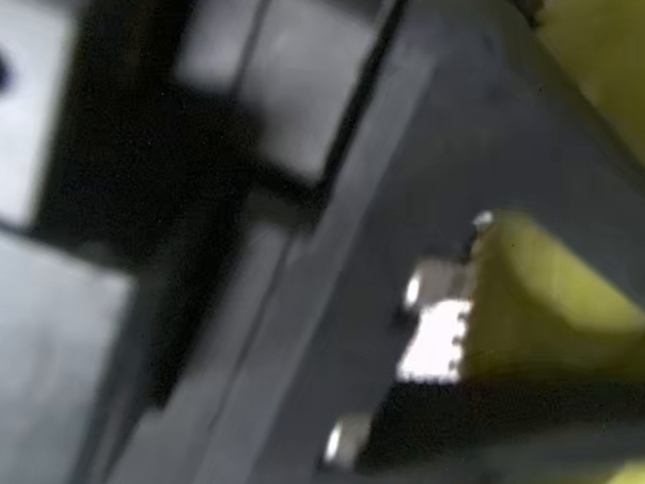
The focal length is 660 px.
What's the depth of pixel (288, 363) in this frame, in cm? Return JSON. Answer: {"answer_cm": 7.4}
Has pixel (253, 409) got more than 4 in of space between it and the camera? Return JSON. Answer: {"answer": false}
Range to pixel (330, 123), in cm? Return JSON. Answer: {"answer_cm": 6.1}
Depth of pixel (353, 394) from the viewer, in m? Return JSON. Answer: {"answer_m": 0.078}
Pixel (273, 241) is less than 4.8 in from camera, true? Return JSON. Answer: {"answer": true}
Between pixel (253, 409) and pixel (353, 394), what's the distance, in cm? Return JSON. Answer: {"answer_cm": 1.1}
